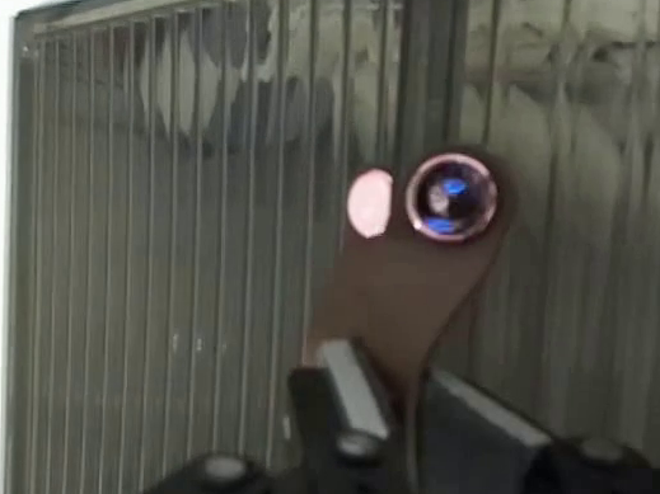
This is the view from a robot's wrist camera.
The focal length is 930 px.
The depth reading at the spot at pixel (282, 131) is 272 millimeters.
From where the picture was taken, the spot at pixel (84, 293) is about 325 millimeters away.
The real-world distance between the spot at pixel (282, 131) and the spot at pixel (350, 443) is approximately 156 millimeters.
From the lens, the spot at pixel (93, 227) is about 321 millimeters away.
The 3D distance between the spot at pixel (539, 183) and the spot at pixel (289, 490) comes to 118 millimeters.
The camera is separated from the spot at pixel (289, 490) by 125 millimeters.
